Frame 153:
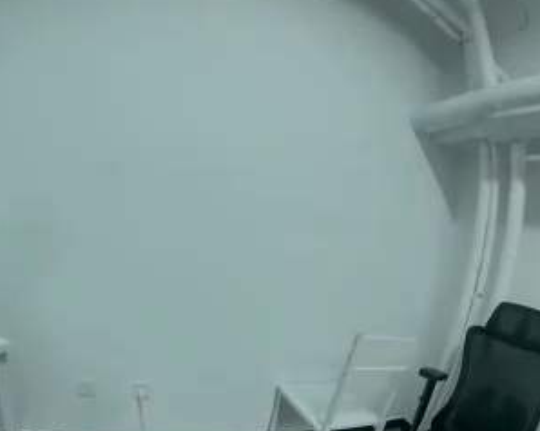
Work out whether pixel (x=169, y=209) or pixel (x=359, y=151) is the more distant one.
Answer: Pixel (x=359, y=151).
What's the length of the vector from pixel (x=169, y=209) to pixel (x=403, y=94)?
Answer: ~1.57m.
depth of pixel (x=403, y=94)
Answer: ~1.74m.
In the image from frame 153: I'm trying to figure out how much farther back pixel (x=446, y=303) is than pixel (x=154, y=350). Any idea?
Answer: ~0.86m.
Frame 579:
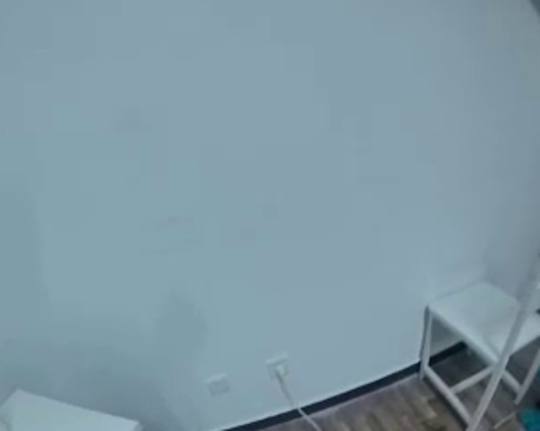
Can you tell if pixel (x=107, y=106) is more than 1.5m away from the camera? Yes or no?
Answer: No.
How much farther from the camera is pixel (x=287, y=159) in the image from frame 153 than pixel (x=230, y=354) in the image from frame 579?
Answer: 0.43m.
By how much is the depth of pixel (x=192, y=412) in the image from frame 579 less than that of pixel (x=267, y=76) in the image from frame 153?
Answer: 0.43m.
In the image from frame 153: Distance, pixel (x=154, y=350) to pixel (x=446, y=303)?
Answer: ~1.99m.
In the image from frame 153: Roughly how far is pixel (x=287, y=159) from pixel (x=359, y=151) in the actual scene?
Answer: ~0.45m.
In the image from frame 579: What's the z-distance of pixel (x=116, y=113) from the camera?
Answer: ~0.68m.
